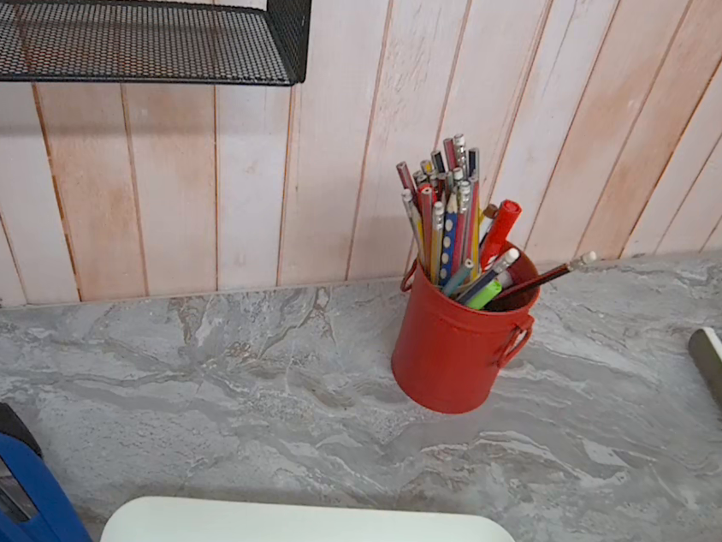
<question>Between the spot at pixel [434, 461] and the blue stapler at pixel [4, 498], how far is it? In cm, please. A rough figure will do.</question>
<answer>About 31cm.</answer>
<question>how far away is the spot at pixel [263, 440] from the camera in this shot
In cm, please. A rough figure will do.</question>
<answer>About 44cm.</answer>
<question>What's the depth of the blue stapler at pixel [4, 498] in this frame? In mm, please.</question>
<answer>About 348mm.</answer>
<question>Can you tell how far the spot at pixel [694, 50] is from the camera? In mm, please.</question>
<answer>About 584mm.</answer>
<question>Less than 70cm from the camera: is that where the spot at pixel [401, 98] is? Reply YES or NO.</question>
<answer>YES.</answer>
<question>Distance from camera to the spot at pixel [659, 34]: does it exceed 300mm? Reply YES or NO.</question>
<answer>YES.</answer>
